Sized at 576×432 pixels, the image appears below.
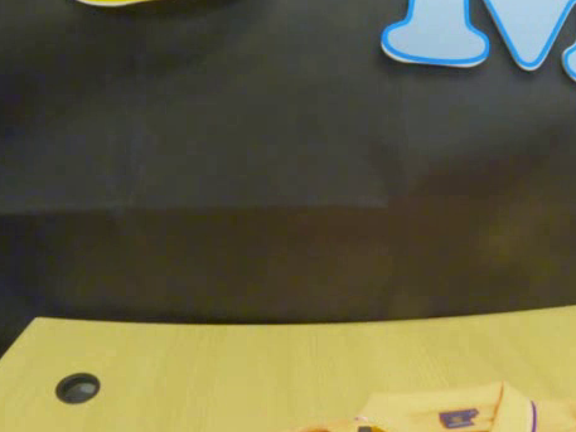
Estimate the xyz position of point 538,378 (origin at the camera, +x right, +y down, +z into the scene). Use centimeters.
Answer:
(28.8, 21.1, 36.6)

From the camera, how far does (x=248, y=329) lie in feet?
1.66

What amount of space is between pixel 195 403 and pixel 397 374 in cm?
22.7

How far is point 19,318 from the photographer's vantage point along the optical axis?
53.7cm

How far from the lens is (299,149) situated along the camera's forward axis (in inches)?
17.58

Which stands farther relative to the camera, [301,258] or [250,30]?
[301,258]

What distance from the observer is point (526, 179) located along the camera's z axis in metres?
0.43

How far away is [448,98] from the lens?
0.41 metres

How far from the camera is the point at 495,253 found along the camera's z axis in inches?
18.57

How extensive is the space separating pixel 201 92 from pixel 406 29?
0.24m

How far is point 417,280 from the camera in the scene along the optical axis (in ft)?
1.61

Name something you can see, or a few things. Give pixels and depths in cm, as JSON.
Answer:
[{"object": "black cloth wall", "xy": [323, 195], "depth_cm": 45.7}, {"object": "wooden table", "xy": [146, 422], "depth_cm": 34.3}]

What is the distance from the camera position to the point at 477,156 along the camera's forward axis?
1.395ft

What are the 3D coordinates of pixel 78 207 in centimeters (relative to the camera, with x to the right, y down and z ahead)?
(-27.3, -2.0, 47.5)

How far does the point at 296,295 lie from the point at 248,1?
414mm

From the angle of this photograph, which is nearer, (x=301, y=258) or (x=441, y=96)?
(x=441, y=96)

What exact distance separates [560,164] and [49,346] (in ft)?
2.37
